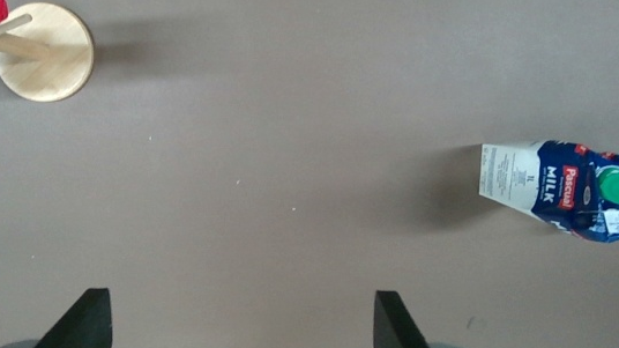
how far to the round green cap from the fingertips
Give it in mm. roughly 425 mm
